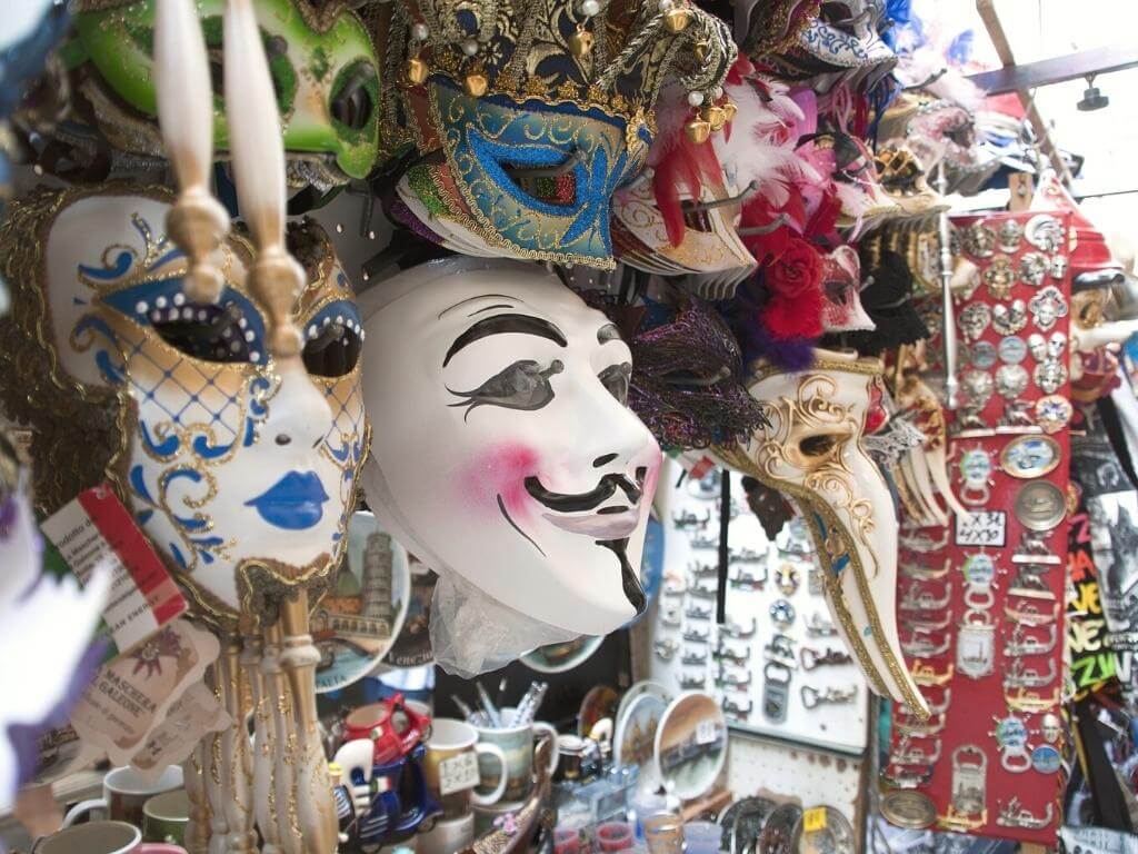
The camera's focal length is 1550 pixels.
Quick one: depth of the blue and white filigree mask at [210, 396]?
27.6 inches
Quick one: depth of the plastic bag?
36.4 inches
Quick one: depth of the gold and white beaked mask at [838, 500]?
45.0 inches
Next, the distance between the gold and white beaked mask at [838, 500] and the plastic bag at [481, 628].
13.4 inches
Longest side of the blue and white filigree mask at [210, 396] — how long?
7.9 inches
